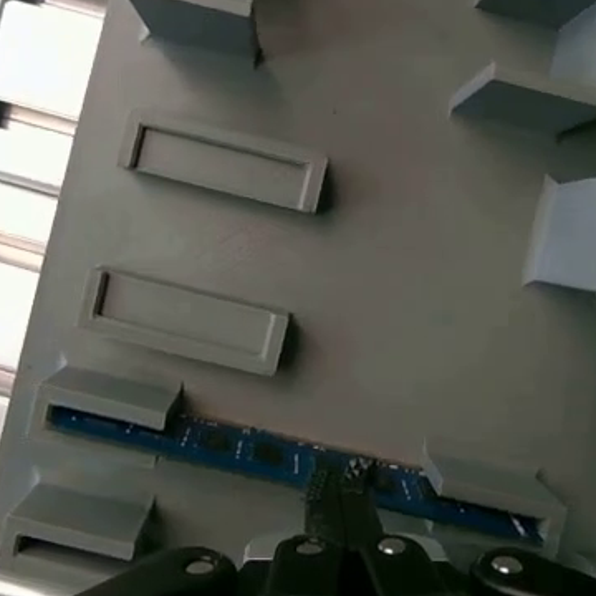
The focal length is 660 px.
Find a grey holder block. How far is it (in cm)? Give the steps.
Pixel: (158, 315)
Edge pixels: (84, 296), (282, 346)
Size in the image = √((282 − 84)² + (346 − 296)²) = 204 px
Physical size ≈ 5.7 cm
Distance from the camera = focal length × physical size ÷ size in the image = 660 × 5.7 ÷ 204 = 18.4 cm
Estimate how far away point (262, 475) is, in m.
0.172
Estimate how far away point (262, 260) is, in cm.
19.6
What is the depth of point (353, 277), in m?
0.197
